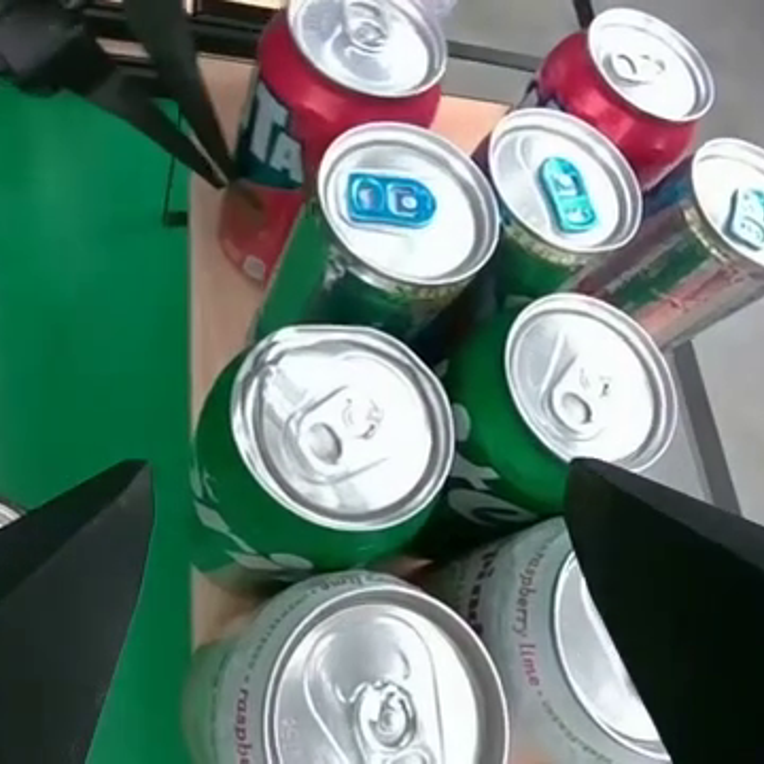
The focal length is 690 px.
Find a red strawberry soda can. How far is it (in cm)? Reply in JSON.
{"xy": [622, 75], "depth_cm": 24.8}
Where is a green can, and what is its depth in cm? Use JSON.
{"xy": [321, 448], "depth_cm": 16.2}
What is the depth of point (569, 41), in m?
0.261
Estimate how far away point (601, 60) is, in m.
0.248
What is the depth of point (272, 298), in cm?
21.9
